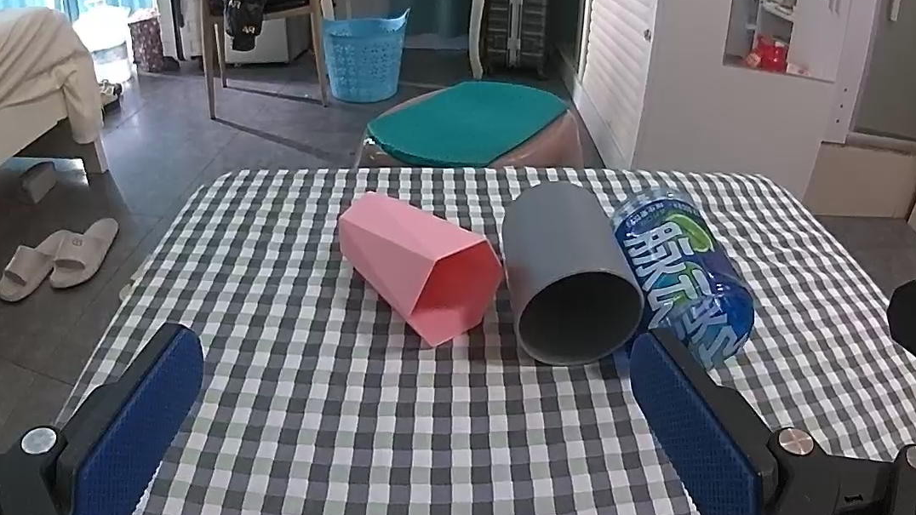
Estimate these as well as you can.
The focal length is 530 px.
**Question:** Which direction would be a mistaken instruction for sliding from the pink faceted cup at column 422, row 268 over to the grey cup at column 567, row 272 in this image, right or left?
**Answer:** left

**Question:** Would a left-to-right scan of this photo reach the pink faceted cup at column 422, row 268 before the blue cut-off bottle cup at column 686, row 272?
**Answer:** yes

